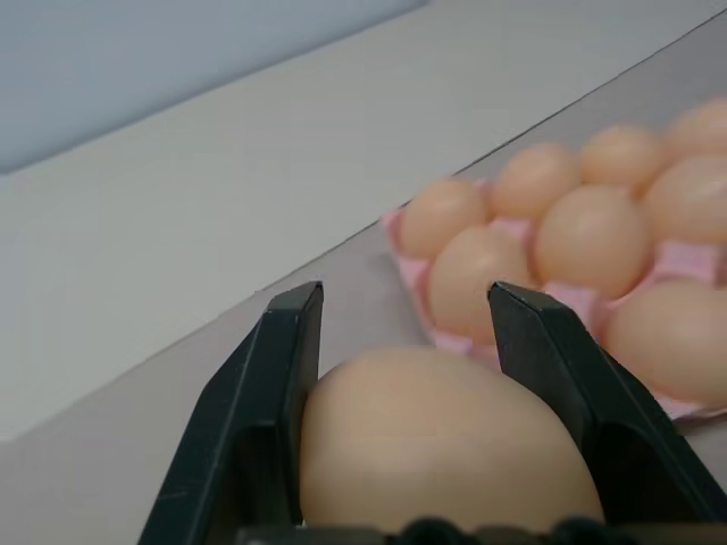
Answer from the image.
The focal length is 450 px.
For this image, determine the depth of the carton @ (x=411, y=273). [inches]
7.1 inches

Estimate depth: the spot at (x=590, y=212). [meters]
0.162 meters

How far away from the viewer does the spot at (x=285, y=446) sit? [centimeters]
6.0 centimeters

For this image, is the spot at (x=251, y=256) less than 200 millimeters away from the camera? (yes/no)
No

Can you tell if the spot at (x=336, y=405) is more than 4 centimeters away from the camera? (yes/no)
Yes

